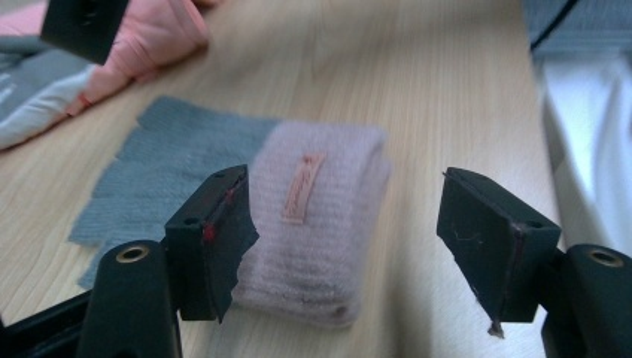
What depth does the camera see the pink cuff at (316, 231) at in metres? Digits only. 0.116
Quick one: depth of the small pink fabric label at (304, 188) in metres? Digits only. 0.131
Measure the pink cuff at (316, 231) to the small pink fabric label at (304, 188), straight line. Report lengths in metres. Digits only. 0.022
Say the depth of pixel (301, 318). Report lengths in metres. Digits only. 0.131
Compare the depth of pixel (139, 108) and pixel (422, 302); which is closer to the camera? pixel (422, 302)
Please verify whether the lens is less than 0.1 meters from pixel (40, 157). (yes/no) no
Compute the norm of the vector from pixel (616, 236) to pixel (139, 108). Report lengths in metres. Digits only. 0.279
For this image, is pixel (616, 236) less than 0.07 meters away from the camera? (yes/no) no
